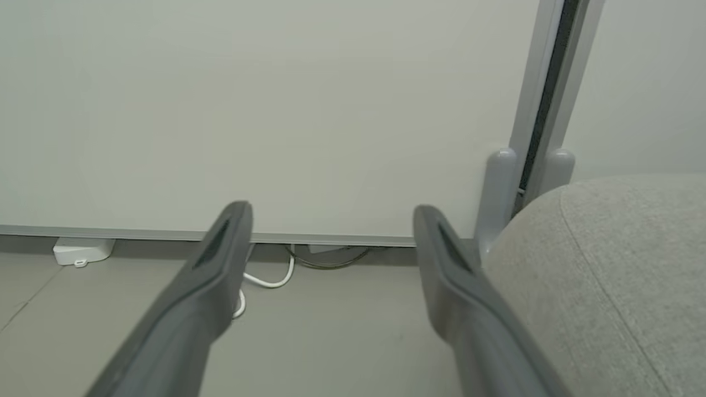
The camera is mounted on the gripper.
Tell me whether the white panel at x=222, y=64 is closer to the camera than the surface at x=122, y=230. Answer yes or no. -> yes
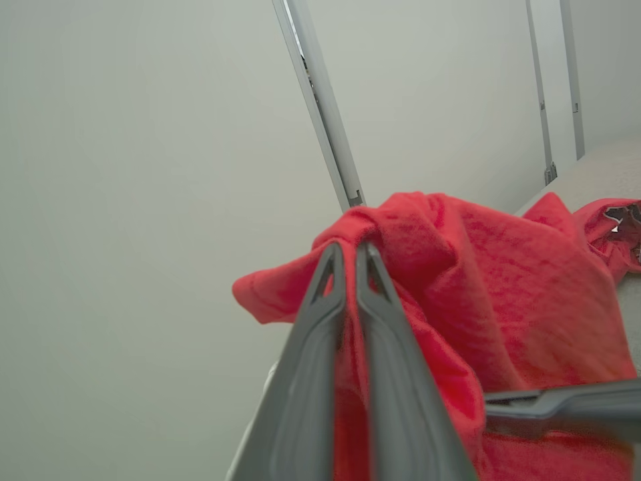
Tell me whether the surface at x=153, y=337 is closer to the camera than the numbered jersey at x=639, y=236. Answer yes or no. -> no
